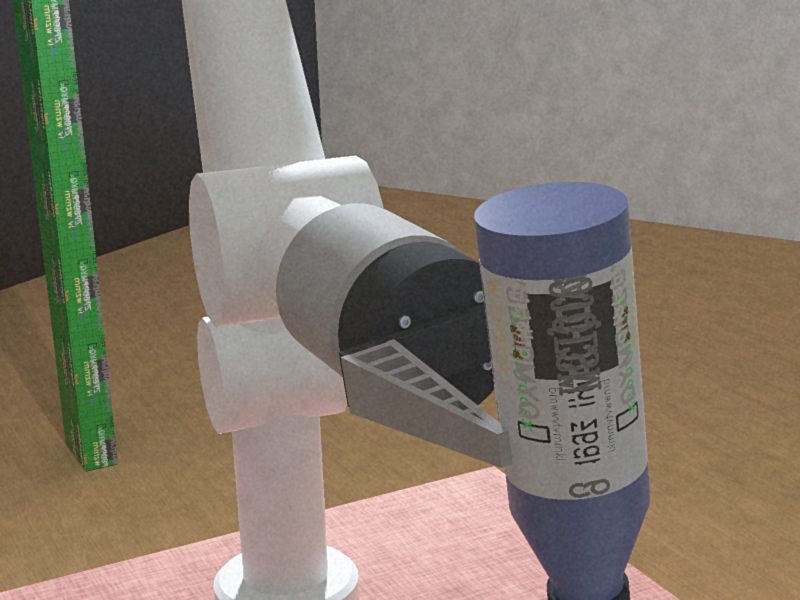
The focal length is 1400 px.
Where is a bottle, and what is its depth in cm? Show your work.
Position in the image: (568, 378)
Opposite edges: (496, 398), (641, 386)
Apparent size = sqrt((641 - 496)^2 + (398 - 386)^2) = 145 px
True size: about 4.8 cm
Depth = focal length * true size / apparent size = 1400 * 4.8 / 145 = 46.3 cm
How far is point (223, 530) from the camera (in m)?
2.53
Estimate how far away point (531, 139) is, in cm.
457.7
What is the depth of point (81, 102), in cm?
409.9
